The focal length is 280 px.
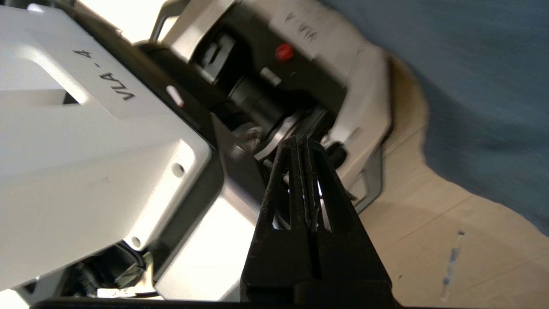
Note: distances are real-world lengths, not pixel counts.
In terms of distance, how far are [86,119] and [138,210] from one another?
87 millimetres

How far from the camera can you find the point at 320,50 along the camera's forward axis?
420mm

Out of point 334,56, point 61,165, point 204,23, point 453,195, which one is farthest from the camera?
point 453,195

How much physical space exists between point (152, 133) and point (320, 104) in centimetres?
31.5

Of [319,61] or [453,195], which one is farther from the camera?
[453,195]

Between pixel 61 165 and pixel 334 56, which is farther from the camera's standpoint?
pixel 334 56

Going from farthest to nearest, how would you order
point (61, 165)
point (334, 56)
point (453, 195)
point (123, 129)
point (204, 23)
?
point (453, 195) > point (204, 23) > point (334, 56) > point (123, 129) > point (61, 165)

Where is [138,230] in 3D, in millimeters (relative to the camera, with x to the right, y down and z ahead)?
(-120, 66, 241)

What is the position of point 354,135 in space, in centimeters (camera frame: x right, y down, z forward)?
(12.5, -3.2, 44.2)

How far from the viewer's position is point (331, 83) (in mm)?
430

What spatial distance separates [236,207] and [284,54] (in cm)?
33.4

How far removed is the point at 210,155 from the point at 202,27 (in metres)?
0.429

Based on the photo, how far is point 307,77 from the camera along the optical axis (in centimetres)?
44.7

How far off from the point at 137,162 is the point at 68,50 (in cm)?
11.2

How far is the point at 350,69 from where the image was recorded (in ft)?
1.344

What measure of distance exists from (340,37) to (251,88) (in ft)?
0.678

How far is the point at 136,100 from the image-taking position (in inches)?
8.29

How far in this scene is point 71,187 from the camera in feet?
0.510

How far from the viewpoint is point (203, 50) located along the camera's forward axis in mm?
559

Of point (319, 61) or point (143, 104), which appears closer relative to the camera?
point (143, 104)

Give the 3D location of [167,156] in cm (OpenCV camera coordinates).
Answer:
(-7.9, 0.1, 20.2)

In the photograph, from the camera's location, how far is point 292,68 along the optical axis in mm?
457

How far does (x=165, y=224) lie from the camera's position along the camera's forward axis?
23.4 centimetres
